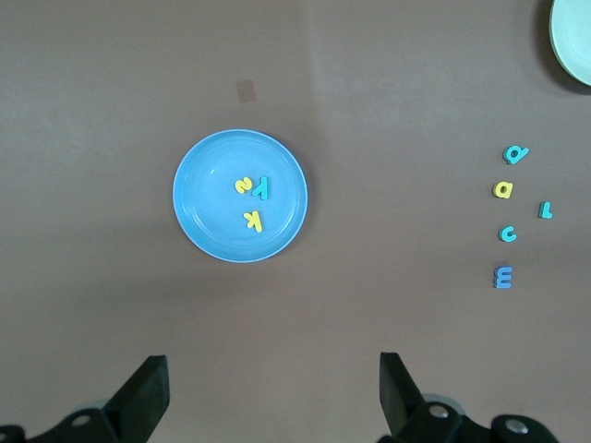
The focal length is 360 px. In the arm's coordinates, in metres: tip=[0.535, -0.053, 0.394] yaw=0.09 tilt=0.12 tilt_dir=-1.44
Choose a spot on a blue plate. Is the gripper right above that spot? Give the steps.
Blue plate: at (220, 189)
Spot straight below the gripper: (290, 212)
Offset right in the picture ≈ -0.105 m
Offset up in the picture ≈ 0.038 m
Picture right, in the arm's axes = (cos(yaw), sin(yaw)) = (cos(0.09), sin(0.09)) = (0.996, 0.090)
Picture up, in the arm's axes = (-sin(yaw), cos(yaw)) = (-0.090, 0.996)
Move = offset right × picture right + offset up × picture up = -0.105 × (0.996, 0.090) + 0.038 × (-0.090, 0.996) = (-0.108, 0.028) m
Target = tip + move = (0.535, -0.053) + (-0.108, 0.028) = (0.427, -0.025) m
Length of the move = √((-0.108)² + 0.028²) = 0.112 m
Lined up (within 0.02 m)? 0.112 ≥ 0.02, so no
